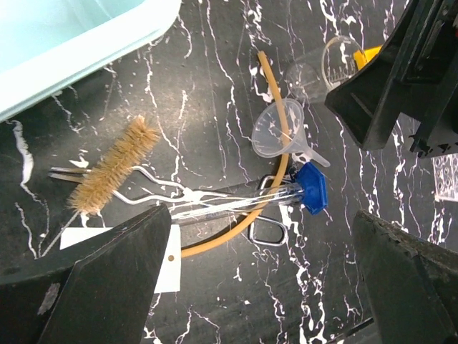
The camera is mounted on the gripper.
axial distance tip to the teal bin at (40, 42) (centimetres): 15
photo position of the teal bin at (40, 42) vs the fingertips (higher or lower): higher
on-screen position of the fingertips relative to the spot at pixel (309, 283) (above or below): above
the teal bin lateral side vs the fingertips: left
